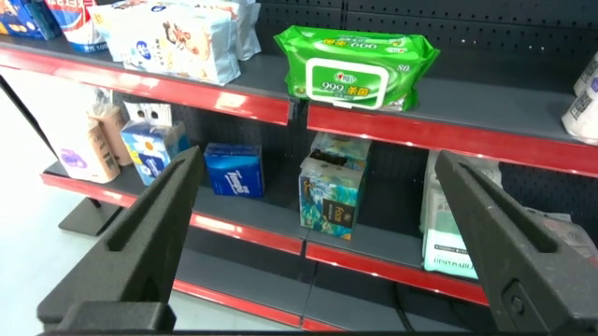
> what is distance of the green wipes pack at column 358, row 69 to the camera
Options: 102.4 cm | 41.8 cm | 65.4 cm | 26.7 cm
41.8 cm
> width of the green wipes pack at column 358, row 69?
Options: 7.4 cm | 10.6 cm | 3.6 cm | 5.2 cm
10.6 cm
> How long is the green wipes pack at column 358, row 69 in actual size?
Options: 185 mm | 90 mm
185 mm
